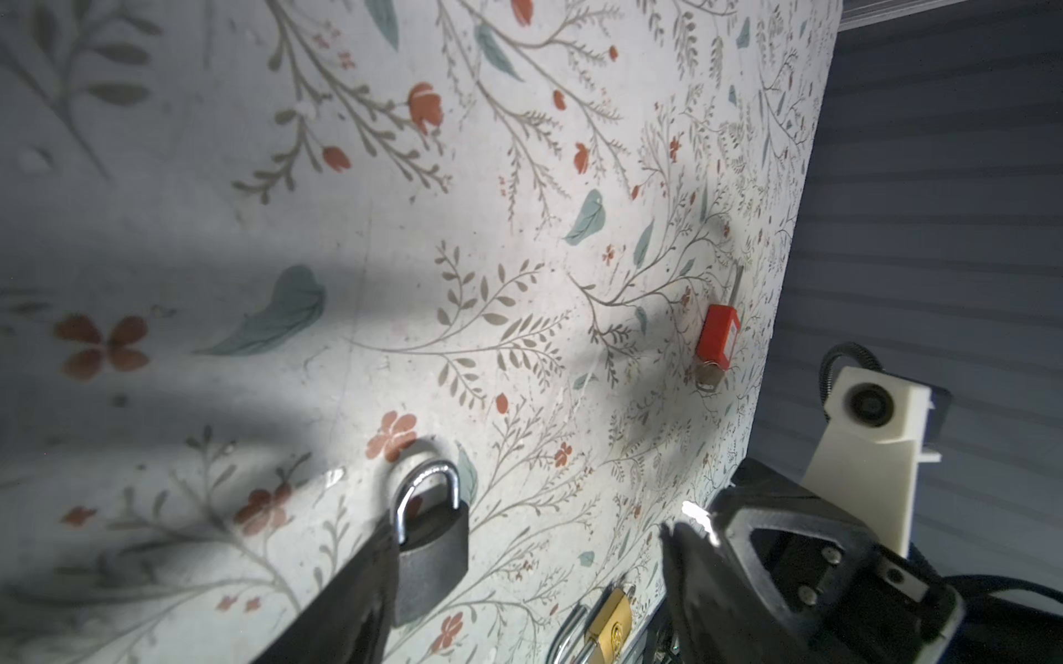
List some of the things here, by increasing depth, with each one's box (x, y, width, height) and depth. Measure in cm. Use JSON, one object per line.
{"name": "gray metal padlock", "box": [393, 459, 76, 167], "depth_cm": 12.6}
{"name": "yellow padlock", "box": [576, 588, 56, 76], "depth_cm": 26.9}
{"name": "red screwdriver", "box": [695, 264, 49, 127], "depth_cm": 32.5}

